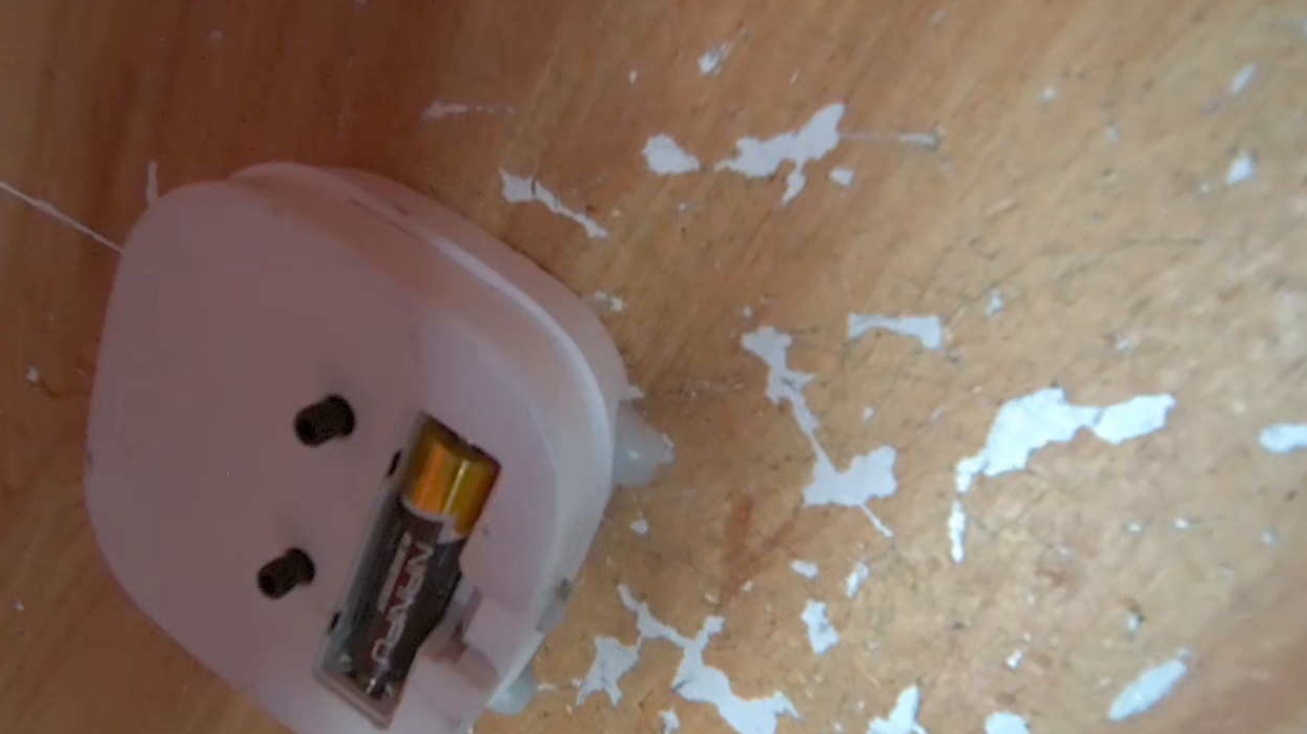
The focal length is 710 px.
<question>How wide is the battery at (x=397, y=603), for grasping purposes? Use inches.</question>
<answer>0.6 inches.</answer>
